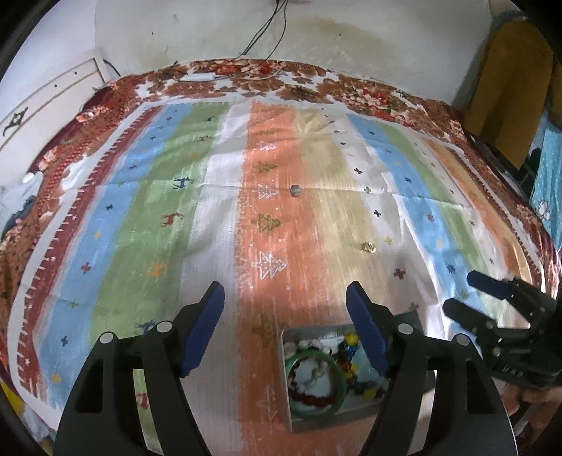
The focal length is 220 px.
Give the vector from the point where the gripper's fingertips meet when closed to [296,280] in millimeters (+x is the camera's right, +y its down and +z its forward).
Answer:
(14, 25, 130)

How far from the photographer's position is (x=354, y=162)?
1.444 feet

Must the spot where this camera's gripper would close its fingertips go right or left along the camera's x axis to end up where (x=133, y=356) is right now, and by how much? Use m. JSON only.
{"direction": "left", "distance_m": 0.058}

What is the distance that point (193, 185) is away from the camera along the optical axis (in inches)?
13.05

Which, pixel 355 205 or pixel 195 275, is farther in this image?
pixel 355 205

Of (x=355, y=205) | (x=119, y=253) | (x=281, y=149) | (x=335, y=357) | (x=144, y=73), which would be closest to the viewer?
(x=335, y=357)

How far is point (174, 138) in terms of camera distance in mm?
418

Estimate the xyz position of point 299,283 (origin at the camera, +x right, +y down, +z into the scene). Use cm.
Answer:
(1.8, 6.4, 25.8)

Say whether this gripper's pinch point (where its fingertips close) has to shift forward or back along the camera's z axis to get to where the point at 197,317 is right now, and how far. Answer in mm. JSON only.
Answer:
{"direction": "back", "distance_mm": 50}

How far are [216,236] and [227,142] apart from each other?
0.808 feet

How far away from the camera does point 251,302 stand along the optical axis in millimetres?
233

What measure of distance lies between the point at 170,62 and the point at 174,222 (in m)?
0.96

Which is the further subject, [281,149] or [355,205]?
[281,149]

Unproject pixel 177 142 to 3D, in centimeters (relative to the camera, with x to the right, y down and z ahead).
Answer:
(-23.9, -19.9, 40.8)

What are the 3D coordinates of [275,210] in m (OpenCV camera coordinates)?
(-0.014, -0.033, 0.327)

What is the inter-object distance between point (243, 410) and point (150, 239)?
241mm

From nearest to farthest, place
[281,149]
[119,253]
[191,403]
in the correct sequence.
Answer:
1. [191,403]
2. [119,253]
3. [281,149]

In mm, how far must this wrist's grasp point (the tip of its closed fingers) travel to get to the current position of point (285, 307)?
119

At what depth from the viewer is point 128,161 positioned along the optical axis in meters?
0.35

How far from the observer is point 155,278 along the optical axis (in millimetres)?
225

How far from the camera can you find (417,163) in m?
0.51

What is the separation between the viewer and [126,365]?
56mm

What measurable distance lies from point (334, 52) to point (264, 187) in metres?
0.90

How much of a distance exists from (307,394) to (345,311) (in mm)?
110

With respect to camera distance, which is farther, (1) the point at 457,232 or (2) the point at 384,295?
(1) the point at 457,232

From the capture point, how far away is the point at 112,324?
0.17m

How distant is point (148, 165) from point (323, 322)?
40.9 cm
